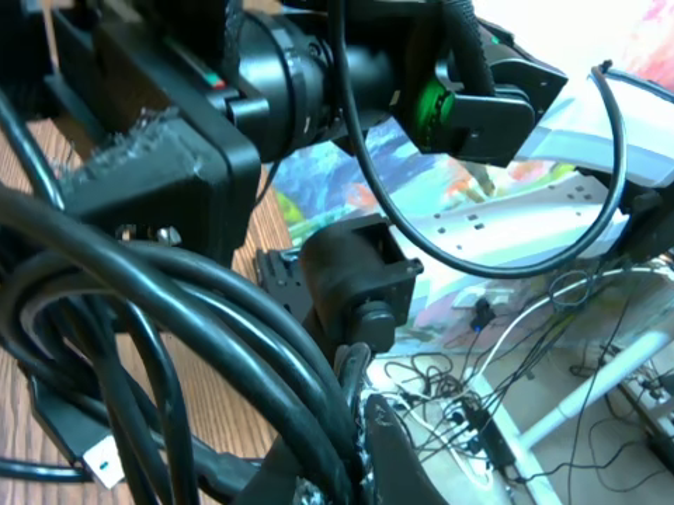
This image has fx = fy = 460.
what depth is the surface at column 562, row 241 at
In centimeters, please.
Approx. 35.6 cm
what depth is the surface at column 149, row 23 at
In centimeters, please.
Approx. 14.5 cm
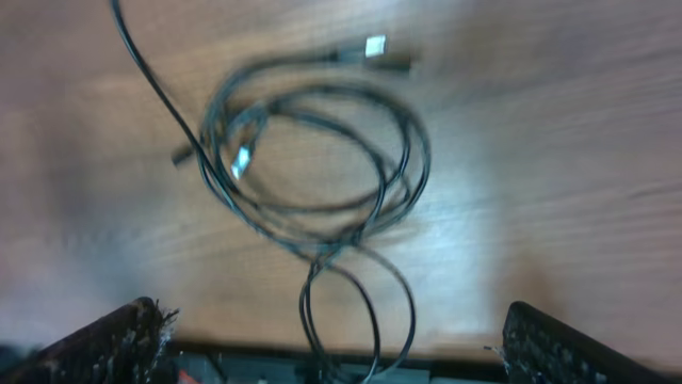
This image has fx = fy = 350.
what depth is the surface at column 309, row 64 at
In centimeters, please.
Approx. 25.5 cm
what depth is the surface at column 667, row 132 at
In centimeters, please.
Approx. 21.7 cm
